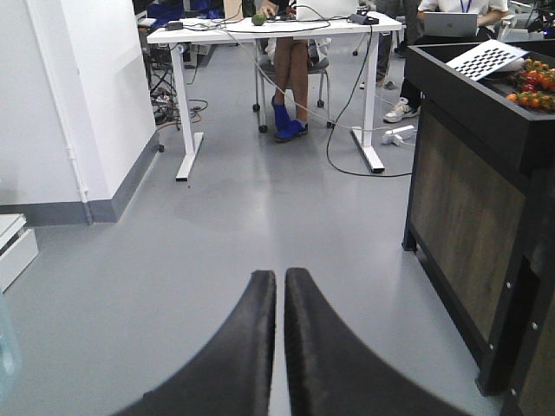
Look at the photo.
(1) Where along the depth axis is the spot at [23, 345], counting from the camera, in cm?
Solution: 138.3 centimeters.
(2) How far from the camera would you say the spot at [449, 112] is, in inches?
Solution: 45.0 inches.
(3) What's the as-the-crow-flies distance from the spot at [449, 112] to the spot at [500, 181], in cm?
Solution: 23.5 centimeters.
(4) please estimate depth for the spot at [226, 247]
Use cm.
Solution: 181.6 centimeters.
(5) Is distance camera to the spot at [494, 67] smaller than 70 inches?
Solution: Yes.
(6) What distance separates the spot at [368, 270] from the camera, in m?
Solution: 1.637 meters.
